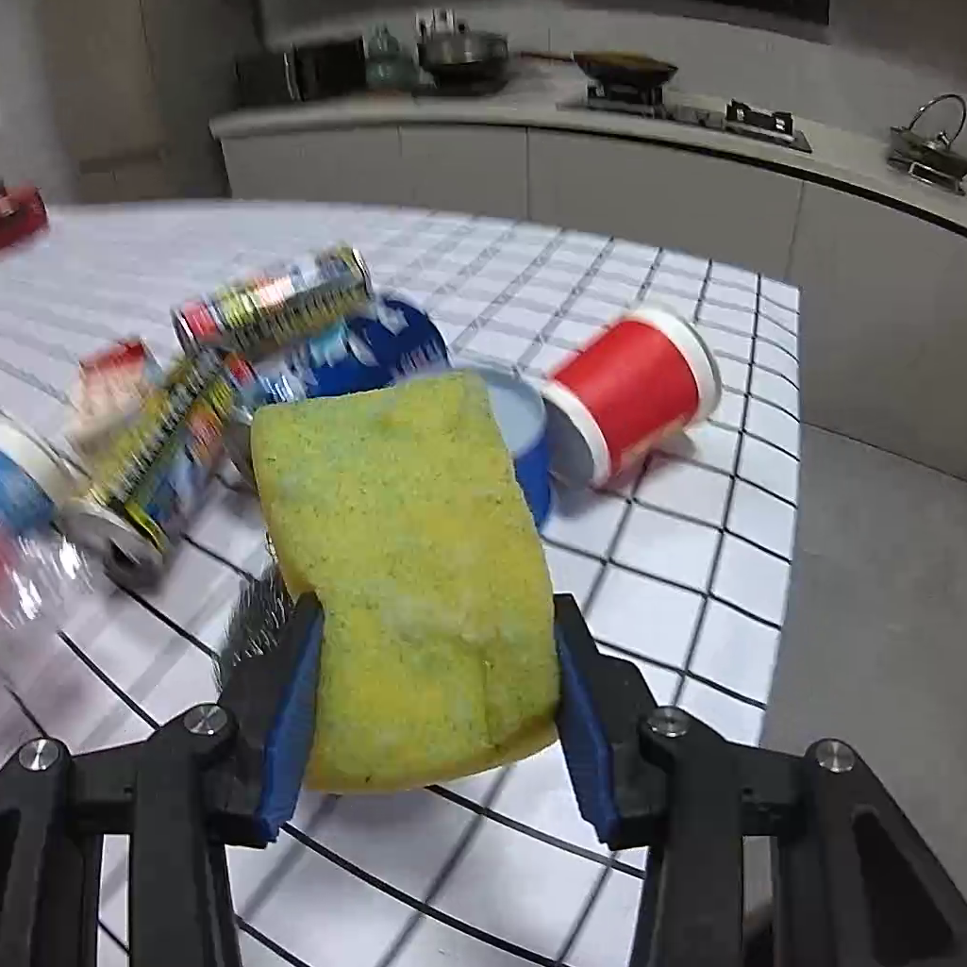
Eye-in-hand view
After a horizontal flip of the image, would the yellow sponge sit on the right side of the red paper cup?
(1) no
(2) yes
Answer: (2)
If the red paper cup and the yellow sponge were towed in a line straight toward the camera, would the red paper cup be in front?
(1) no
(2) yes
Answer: (1)
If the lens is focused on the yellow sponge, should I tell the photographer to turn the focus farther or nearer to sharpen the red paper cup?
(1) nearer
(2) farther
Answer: (2)
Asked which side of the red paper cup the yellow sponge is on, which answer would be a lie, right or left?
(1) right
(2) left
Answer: (1)
